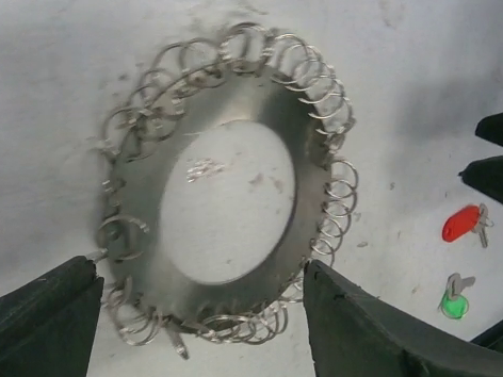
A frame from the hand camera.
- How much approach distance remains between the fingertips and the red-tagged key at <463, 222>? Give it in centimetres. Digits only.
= 16.0
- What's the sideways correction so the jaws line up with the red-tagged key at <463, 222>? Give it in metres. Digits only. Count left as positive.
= -0.212
